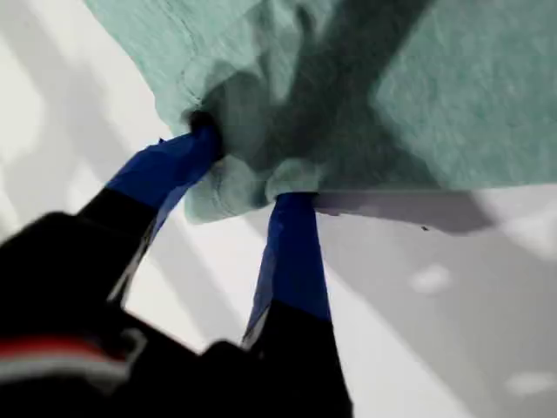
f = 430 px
The z-distance from the camera to the spot at pixel x=18, y=208 is 27.1 centimeters.
The z-distance from the camera to the spot at pixel x=183, y=313 is 21.5 centimeters.
The z-distance from the camera to the spot at pixel x=405, y=347 is 15.0 centimeters.
The z-distance from the camera to the spot at pixel x=391, y=343 is 15.3 centimeters.
The z-distance from the camera to the spot at pixel x=14, y=166 is 25.2 centimeters.
